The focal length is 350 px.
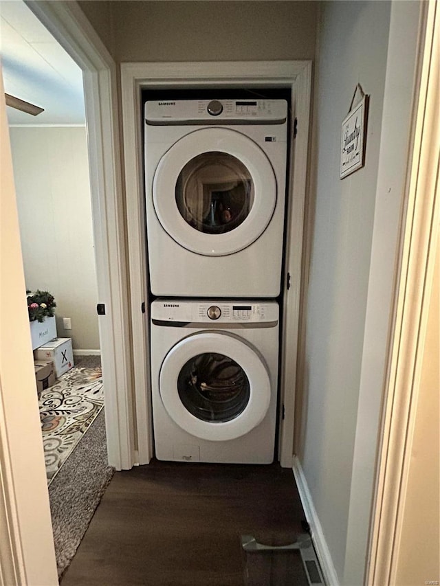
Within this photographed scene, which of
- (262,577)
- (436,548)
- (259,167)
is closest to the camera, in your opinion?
(436,548)

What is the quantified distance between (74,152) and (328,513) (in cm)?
316

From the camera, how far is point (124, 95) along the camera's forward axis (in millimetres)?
1556

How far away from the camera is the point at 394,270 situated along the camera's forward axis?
752mm

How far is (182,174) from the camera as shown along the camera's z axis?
165 cm

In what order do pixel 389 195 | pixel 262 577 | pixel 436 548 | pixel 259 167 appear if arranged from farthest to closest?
1. pixel 259 167
2. pixel 262 577
3. pixel 436 548
4. pixel 389 195

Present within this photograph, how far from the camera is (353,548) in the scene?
98cm

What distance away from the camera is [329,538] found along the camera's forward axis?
1250 millimetres

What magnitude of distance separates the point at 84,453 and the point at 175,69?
2009 millimetres

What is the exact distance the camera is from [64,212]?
3.16m

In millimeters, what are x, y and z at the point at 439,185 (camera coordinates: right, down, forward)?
(436, -214, 697)

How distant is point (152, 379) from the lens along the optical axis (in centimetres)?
182

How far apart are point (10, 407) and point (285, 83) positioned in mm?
1640

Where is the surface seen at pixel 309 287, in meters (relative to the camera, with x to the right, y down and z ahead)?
(0.42, -0.03, 1.64)

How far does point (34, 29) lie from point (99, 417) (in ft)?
7.11

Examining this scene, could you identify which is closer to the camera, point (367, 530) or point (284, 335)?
point (367, 530)

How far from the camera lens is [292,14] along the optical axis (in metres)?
1.50

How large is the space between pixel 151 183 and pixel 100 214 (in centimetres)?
28

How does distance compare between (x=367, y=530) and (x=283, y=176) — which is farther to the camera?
(x=283, y=176)

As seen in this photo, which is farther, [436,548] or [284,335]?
[284,335]

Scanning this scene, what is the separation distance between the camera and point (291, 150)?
1657 mm

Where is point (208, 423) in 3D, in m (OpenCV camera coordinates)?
(-0.06, 0.66, 1.77)

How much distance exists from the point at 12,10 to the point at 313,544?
248 cm
